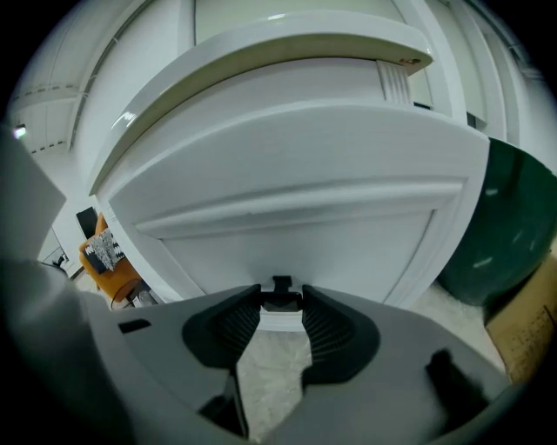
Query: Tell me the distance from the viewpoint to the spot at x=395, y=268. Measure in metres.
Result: 0.088 metres.
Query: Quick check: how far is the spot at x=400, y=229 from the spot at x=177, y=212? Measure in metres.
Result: 0.155 metres.
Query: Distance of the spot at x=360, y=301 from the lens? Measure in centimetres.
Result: 6.8 centimetres.
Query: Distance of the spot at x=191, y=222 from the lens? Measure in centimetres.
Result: 7.9 centimetres.
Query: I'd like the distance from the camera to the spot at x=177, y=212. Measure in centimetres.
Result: 8.0 centimetres.
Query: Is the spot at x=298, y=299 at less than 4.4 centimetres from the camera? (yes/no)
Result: No.
